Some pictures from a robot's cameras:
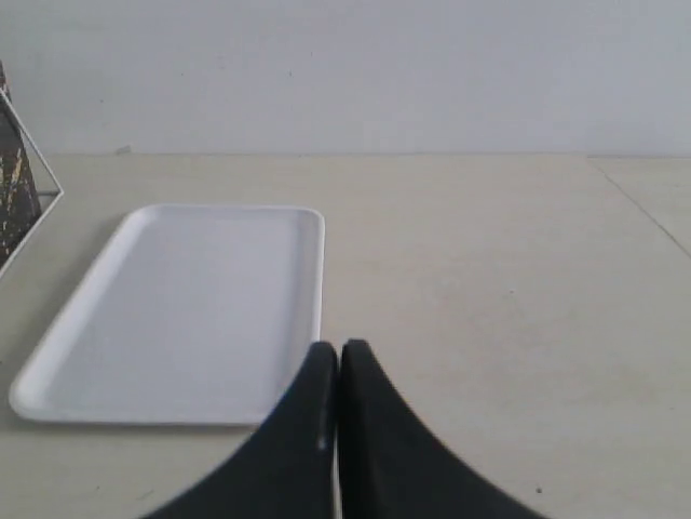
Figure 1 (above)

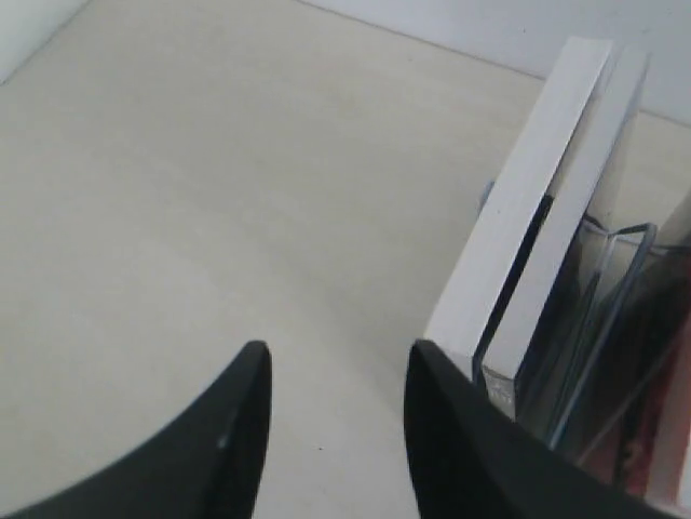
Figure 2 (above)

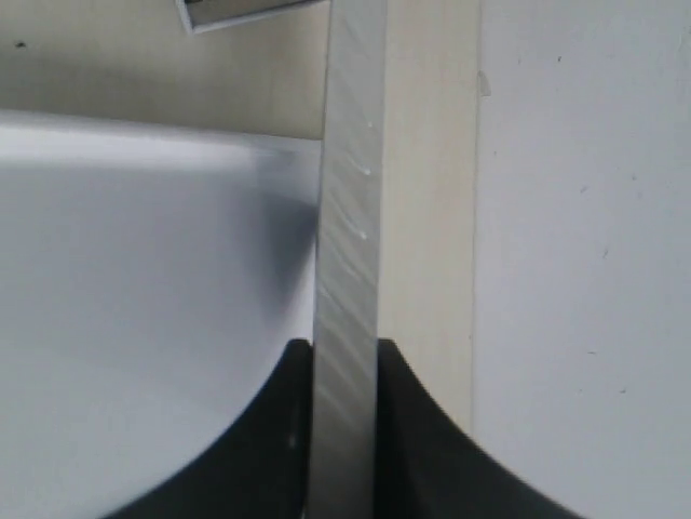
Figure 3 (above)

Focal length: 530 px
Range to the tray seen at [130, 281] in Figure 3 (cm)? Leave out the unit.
23.7

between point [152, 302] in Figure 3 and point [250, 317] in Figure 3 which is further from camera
point [250, 317] in Figure 3

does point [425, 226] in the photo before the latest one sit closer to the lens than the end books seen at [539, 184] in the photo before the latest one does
no

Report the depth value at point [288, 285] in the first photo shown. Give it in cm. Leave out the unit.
45.1

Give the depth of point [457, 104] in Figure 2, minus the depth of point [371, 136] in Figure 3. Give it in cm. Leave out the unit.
38.0

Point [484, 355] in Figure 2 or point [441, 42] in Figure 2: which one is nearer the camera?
point [484, 355] in Figure 2

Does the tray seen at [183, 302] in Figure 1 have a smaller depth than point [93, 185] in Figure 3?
no

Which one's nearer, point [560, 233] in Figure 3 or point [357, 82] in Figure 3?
point [357, 82] in Figure 3

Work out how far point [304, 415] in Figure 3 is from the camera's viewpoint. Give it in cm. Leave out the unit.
9.0

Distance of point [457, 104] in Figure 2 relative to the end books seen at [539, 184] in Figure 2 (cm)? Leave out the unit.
30.7

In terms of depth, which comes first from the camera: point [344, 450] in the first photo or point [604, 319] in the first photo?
point [344, 450] in the first photo

